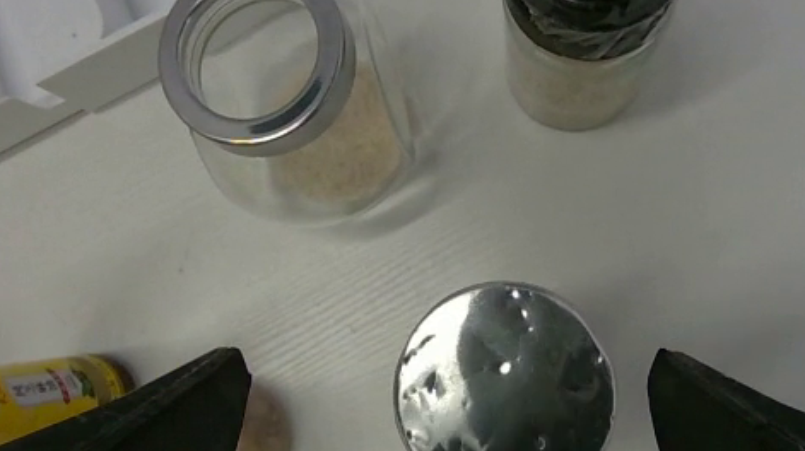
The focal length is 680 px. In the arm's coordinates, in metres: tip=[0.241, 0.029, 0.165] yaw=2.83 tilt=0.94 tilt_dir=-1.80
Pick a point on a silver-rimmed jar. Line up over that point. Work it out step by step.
Silver-rimmed jar: pixel (276, 72)
Spot straight below the gripper: (451, 360)
Error right in the image ≈ -0.106 m
Error up in the image ≈ 0.135 m
Image right, in the arm's axes = (cos(yaw), sin(yaw)) = (cos(2.83), sin(2.83)) = (-0.952, 0.307)
Image up, in the arm's axes = (-sin(yaw), cos(yaw)) = (-0.307, -0.952)
Move = error right · image right + error up · image up = -0.106 · (-0.952, 0.307) + 0.135 · (-0.307, -0.952) = (0.059, -0.161) m
Goal = tip + move = (0.241, 0.029) + (0.059, -0.161) = (0.300, -0.132) m
Distance to move = √(0.059² + (-0.161)²) = 0.171 m
Already lined up (within 0.02 m)? 0.171 ≥ 0.02, so no
